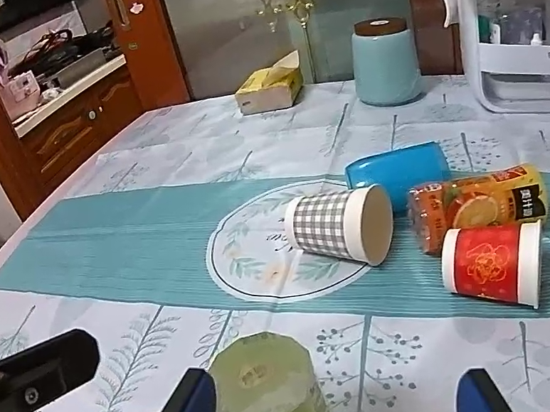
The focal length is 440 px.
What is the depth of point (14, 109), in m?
1.22
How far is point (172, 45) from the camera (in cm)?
83.9
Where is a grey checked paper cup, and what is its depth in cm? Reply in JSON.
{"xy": [344, 224], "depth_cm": 37.3}
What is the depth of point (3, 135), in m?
1.09
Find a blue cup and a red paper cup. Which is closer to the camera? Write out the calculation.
Blue cup: pixel (407, 167), depth ≈ 42.5 cm
Red paper cup: pixel (494, 263), depth ≈ 31.2 cm
Compare the depths: 31.2 < 42.5
Closer to the camera: red paper cup
